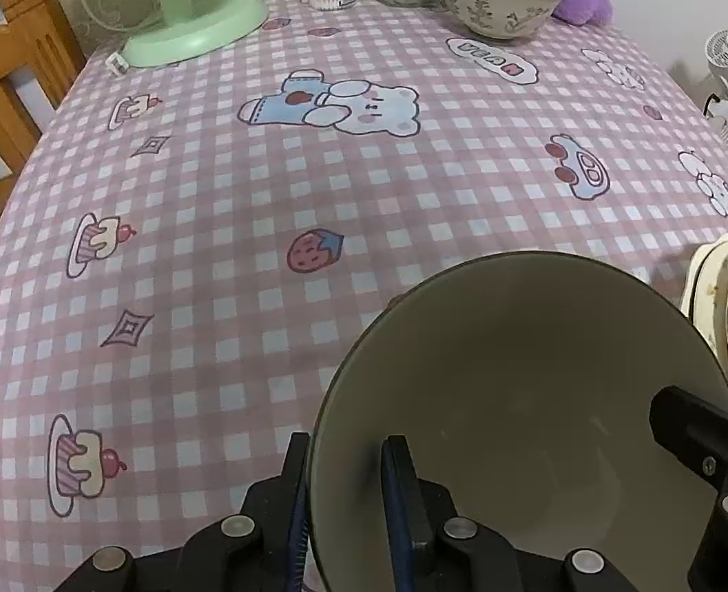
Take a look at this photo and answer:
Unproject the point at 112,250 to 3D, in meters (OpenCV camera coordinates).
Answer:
(-0.157, -0.032, 0.232)

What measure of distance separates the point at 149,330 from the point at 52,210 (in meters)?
0.159

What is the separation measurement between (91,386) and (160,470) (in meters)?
0.064

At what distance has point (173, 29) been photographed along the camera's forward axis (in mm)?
361

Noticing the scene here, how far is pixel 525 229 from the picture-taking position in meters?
0.236

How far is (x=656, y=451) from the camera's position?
0.113m

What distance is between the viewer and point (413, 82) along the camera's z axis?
314 millimetres

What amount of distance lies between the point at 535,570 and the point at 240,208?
235 mm

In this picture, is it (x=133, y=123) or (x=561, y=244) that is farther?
(x=133, y=123)

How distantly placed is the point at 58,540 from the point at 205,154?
0.260m

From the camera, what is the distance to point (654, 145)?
0.291 metres

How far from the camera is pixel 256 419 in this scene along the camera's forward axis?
0.181 metres

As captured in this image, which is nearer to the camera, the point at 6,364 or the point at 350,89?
the point at 6,364

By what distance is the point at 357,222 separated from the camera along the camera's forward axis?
0.237 m

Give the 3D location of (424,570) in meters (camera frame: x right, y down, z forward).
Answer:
(0.012, 0.050, 0.066)

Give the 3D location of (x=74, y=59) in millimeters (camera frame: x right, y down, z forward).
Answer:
(-399, -350, 427)

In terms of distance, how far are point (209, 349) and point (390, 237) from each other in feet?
0.371

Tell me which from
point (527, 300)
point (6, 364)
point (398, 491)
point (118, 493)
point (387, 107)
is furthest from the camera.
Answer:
point (387, 107)

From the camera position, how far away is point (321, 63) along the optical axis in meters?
0.333

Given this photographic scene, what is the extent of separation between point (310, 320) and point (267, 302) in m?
0.025

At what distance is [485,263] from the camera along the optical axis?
11.9 centimetres

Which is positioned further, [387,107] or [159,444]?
[387,107]

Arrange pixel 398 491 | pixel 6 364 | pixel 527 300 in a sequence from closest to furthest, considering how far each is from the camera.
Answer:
pixel 398 491
pixel 527 300
pixel 6 364
